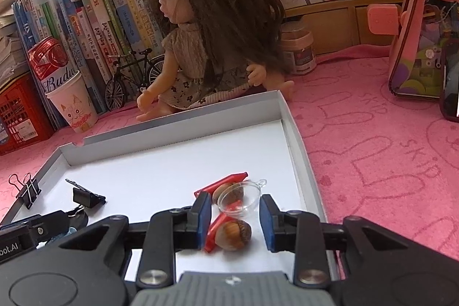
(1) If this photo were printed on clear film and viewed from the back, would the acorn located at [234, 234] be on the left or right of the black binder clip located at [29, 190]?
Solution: Left.
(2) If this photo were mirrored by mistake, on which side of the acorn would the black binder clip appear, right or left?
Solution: Right.
